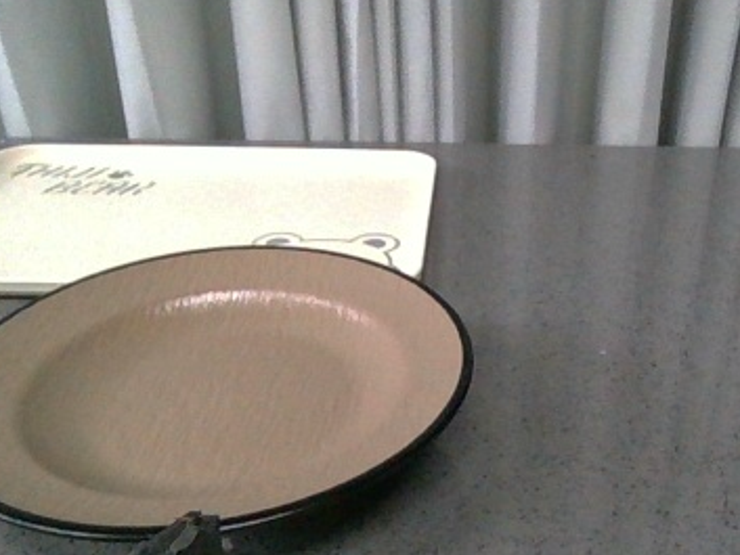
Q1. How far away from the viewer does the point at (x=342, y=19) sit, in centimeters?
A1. 77.1 centimeters

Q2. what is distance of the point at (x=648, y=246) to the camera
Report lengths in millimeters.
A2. 583 millimeters

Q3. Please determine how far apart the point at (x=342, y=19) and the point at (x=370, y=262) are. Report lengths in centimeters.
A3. 38.8 centimeters

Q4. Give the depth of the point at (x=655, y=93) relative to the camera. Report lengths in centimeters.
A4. 78.3 centimeters

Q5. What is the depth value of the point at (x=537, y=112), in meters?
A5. 0.799 meters

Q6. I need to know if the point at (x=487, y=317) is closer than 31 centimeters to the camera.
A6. no

